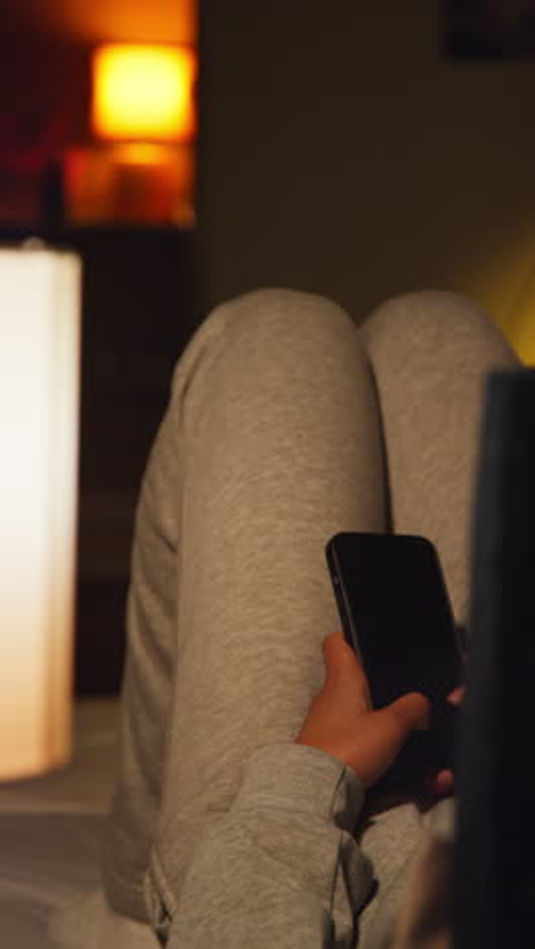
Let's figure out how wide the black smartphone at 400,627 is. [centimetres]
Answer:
6.3cm
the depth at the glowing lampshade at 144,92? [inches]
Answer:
177.2in
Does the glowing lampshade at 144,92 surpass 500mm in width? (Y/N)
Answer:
N
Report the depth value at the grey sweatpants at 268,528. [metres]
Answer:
1.366m
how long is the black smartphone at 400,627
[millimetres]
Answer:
146mm
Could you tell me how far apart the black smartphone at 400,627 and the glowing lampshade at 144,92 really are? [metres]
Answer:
3.355m
